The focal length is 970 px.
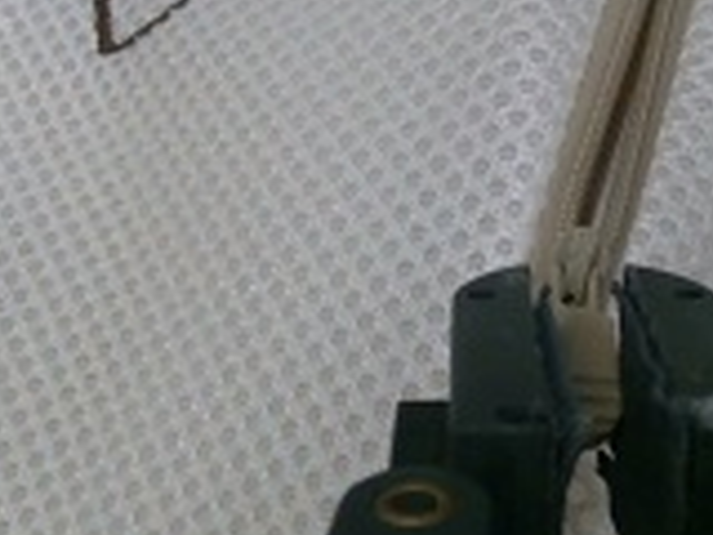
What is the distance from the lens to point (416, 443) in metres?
0.088

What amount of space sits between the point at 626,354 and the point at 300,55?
10.0 cm

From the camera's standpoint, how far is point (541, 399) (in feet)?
0.263

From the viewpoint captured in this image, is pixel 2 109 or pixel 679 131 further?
pixel 2 109

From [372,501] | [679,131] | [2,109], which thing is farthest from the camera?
[2,109]

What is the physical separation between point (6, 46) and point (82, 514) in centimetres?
8.6

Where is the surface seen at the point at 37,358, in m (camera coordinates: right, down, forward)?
(-0.048, 0.014, 0.157)

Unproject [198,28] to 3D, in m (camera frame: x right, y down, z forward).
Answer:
(-0.027, -0.043, 0.179)

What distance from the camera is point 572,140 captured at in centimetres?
14.6

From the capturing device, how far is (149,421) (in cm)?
15.1

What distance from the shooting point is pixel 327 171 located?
16.3 centimetres

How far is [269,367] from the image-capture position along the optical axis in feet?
0.496

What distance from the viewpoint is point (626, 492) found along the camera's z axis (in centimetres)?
8.9

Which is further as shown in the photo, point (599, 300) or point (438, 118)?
point (438, 118)

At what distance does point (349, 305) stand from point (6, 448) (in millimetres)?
55

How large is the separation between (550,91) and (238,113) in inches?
2.11

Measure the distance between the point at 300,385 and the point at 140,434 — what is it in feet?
0.081

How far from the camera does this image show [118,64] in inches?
7.04

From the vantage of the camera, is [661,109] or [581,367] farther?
[661,109]

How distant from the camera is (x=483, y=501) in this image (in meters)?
0.071

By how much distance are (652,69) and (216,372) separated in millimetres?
84

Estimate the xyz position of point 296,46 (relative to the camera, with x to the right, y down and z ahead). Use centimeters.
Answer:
(-1.0, -3.9, 17.5)

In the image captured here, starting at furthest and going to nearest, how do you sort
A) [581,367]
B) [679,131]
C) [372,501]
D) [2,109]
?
[2,109] > [679,131] > [581,367] > [372,501]
